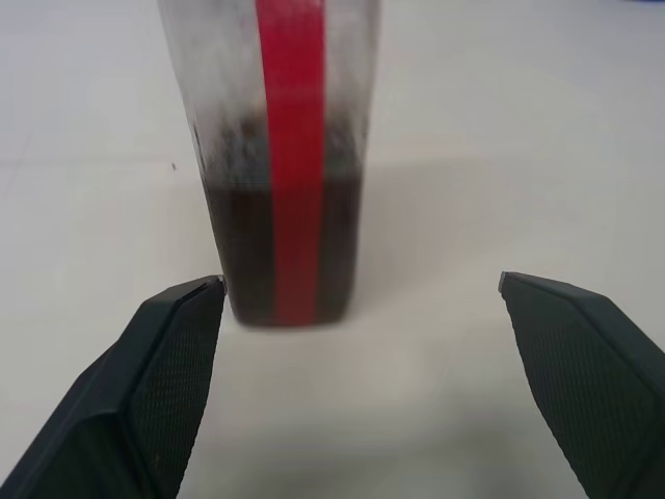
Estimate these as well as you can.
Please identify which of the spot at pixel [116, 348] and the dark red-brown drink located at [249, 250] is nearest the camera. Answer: spot at pixel [116, 348]
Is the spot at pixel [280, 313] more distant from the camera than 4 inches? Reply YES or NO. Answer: YES
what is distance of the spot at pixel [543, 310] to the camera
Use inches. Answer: 3.3
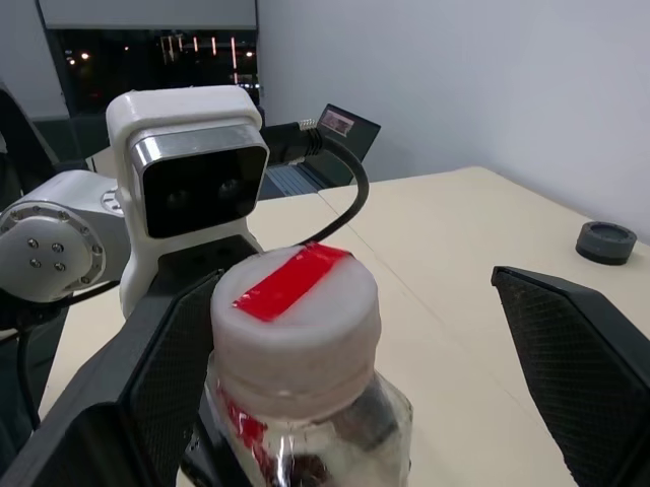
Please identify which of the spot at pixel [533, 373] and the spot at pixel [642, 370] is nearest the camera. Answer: spot at pixel [642, 370]
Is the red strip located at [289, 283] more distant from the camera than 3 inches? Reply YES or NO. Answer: YES
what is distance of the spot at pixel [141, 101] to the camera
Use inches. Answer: 4.7
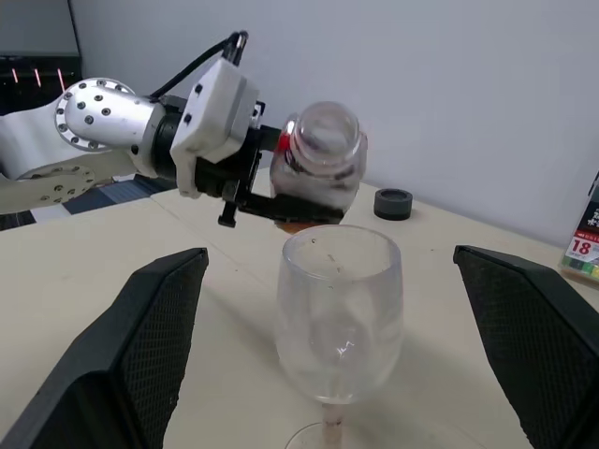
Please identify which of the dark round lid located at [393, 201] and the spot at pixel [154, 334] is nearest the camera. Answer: spot at pixel [154, 334]
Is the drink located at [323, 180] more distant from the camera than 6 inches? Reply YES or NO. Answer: YES
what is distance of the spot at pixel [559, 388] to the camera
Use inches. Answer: 2.5
